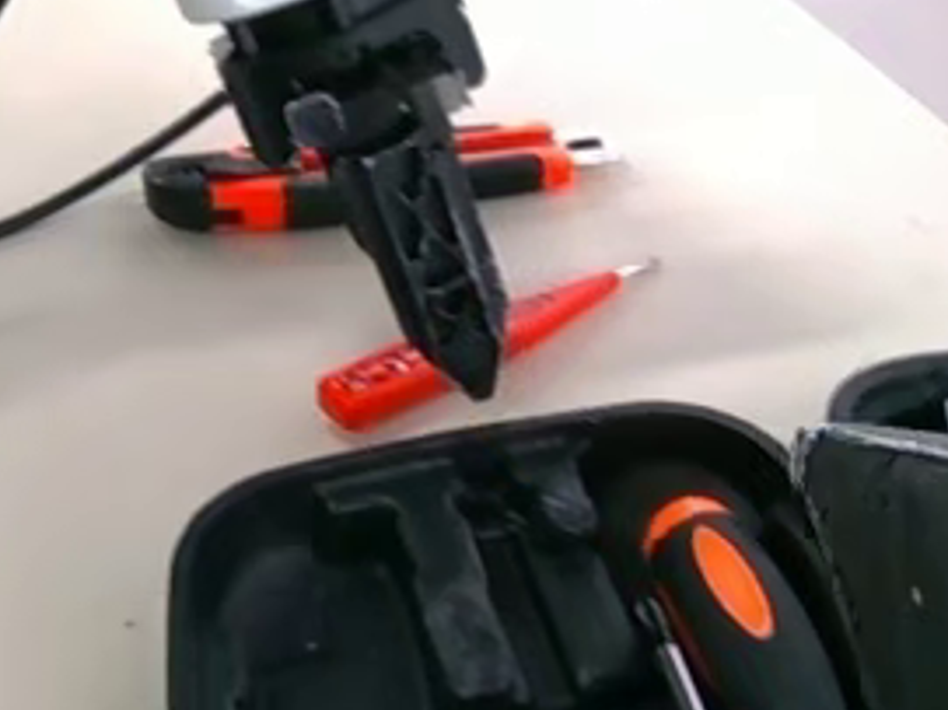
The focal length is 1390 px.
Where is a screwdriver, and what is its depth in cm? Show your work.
Location: (739, 620)
Edges: (717, 705), (820, 646)
Size in the image = √((820 - 717)² + (705 - 646)²) = 119 px
Physical size ≈ 2.3 cm
Depth = focal length · physical size / size in the image = 1390 · 2.3 / 119 = 26.9 cm
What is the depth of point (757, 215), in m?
0.43
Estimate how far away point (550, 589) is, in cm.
29.1
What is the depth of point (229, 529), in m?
0.30
